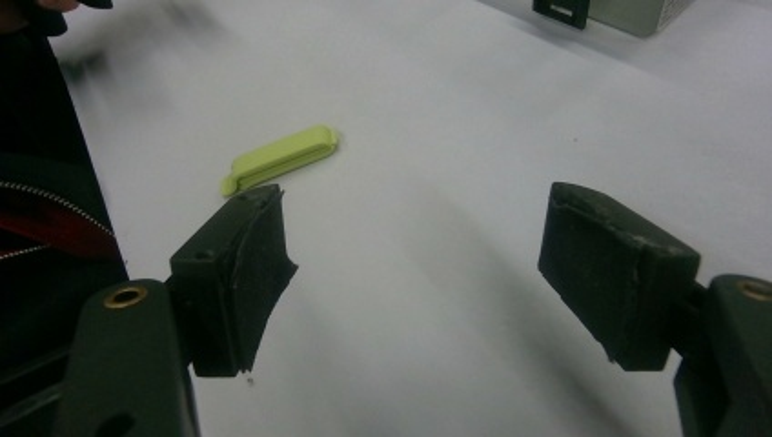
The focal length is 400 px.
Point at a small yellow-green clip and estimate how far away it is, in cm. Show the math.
Pixel: (306, 146)
Edges: (271, 145), (283, 173)
Size in pixels = √((283 − 271)² + (173 − 145)²) = 30 px
Real size ≈ 1.5 cm
Distance from the camera = focal length × real size ÷ size in pixels = 400 × 1.5 ÷ 30 = 20.0 cm
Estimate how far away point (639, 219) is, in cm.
7.8
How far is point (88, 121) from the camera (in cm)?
29.8
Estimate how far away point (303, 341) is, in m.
0.151
